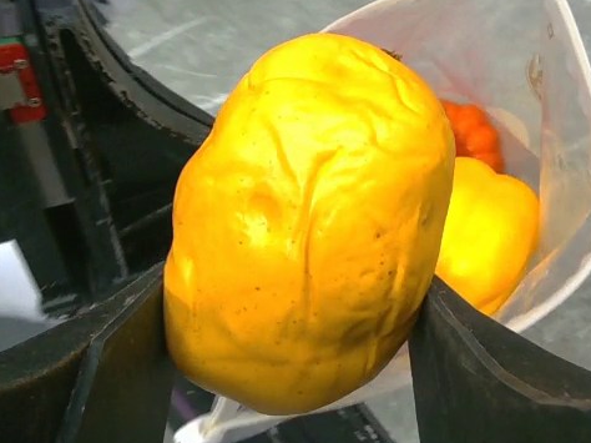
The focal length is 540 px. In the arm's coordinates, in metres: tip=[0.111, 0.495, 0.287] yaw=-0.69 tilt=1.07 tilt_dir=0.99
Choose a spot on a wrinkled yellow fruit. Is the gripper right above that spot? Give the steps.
Wrinkled yellow fruit: at (309, 216)
Where the gripper would land: (295, 275)
Error right in the image ~ 0.014 m
Error up in the image ~ 0.008 m
Image right, in the arm's axes = (cos(yaw), sin(yaw)) = (cos(-0.69), sin(-0.69)) = (0.771, -0.637)
Image up, in the arm's axes = (-sin(yaw), cos(yaw)) = (0.637, 0.771)
Move = error right * image right + error up * image up = 0.014 * (0.771, -0.637) + 0.008 * (0.637, 0.771) = (0.016, -0.003) m
Target = tip + move = (0.111, 0.495) + (0.016, -0.003) = (0.127, 0.492) m
Distance to move = sqrt(0.016**2 + (-0.003)**2) = 0.016 m
Lined up (within 0.02 m)? 0.016 < 0.02, so yes
